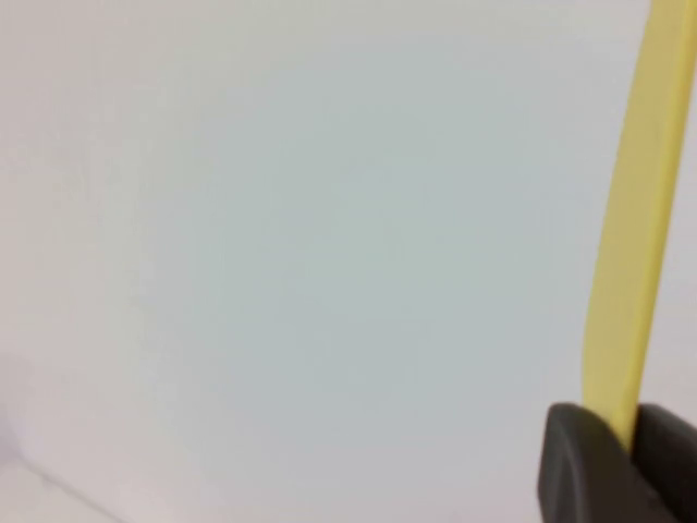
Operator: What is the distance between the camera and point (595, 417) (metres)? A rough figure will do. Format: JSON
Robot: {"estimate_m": 0.11}
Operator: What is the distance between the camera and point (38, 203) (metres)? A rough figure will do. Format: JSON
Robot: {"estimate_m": 0.55}
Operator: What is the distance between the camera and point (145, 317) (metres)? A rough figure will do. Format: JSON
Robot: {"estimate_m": 0.53}
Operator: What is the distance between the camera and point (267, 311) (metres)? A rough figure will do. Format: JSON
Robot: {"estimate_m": 0.45}
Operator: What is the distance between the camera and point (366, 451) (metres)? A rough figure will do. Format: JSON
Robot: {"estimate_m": 0.43}
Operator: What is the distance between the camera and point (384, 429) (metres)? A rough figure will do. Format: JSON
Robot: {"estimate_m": 0.41}
